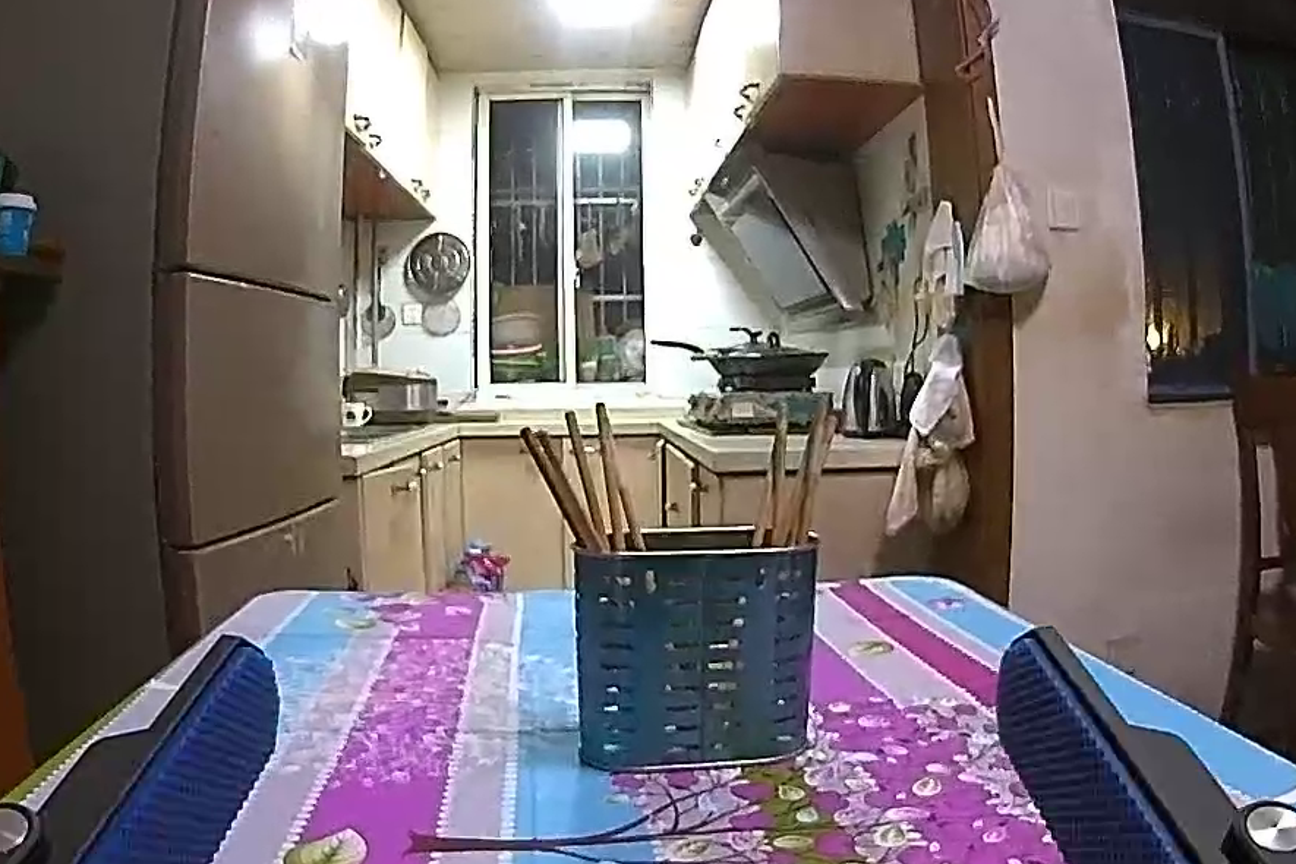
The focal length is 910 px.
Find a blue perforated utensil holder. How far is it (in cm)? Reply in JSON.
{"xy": [696, 630], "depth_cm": 51.1}
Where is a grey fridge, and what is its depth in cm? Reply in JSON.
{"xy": [119, 35], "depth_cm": 101.6}
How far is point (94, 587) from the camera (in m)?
1.000
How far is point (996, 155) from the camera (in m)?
1.717
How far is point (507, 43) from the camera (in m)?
3.522
